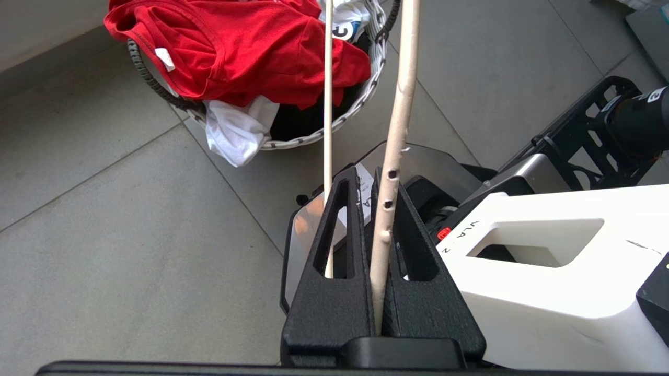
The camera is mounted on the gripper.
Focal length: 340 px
**i need the depth for pixel <583, 290>**
approx. 23.1 centimetres

**how far is it pixel <494, 155> to pixel <583, 290>**
approx. 87.9 centimetres

**Out of pixel <499, 39> and pixel <158, 68>, which one is the farther away?**
pixel <499, 39>

**How far does pixel <310, 181> lie from the point of view of this shot?**
approx. 87.6 centimetres

**Please report the distance between the lens and pixel <494, 155>.**
approx. 103.0 centimetres

**Is pixel <484, 224> farther from the camera than pixel <590, 275>? True or false?**
true

**Distance from pixel <158, 68> to pixel <590, 275>?**
approx. 51.2 centimetres

